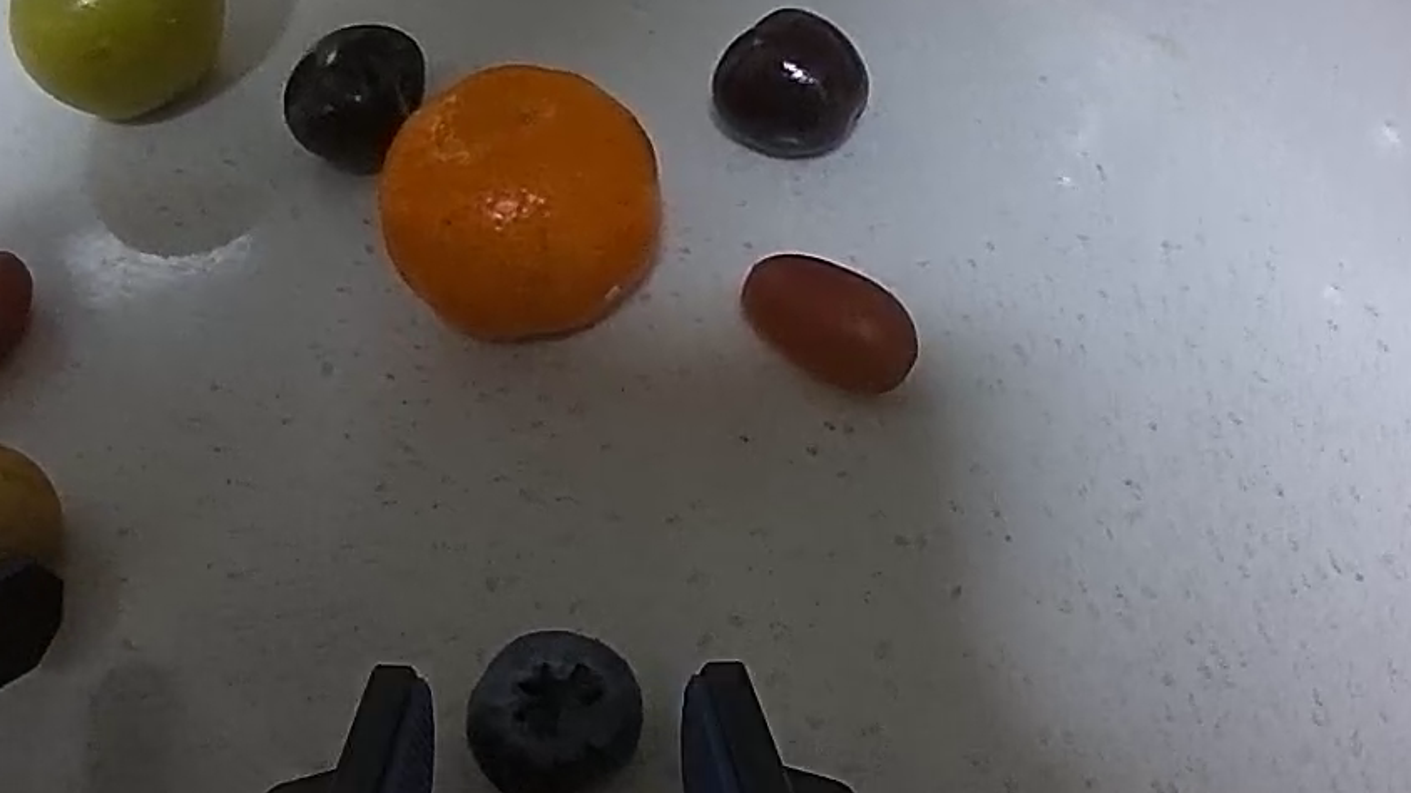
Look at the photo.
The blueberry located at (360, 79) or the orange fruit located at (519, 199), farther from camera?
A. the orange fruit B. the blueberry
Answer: B.
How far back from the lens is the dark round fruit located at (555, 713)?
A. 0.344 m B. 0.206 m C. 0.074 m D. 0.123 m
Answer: D.
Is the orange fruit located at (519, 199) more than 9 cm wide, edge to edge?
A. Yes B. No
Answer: B.
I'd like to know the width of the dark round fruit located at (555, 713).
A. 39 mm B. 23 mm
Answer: B.
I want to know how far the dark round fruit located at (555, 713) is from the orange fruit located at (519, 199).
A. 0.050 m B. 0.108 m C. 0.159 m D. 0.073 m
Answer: D.
